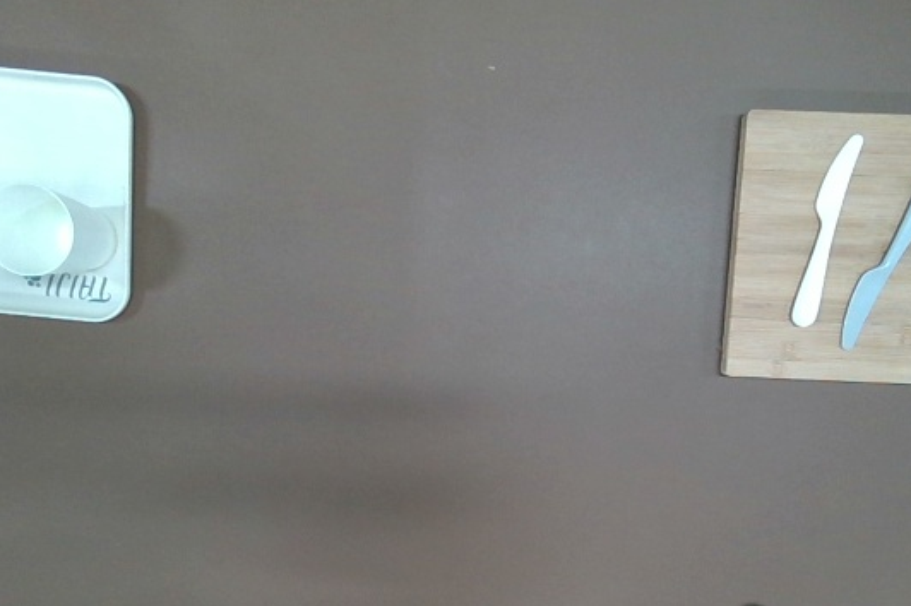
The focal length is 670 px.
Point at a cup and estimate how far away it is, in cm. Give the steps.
Pixel: (38, 233)
Edges: (47, 190), (47, 273)
Apparent span = 273 - 190 = 83 px
Actual span ~ 6.9 cm
Depth = focal length * actual span / apparent span = 670 * 6.9 / 83 = 55.7 cm
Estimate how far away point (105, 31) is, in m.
0.59
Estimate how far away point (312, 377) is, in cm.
63.9
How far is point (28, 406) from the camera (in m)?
0.65
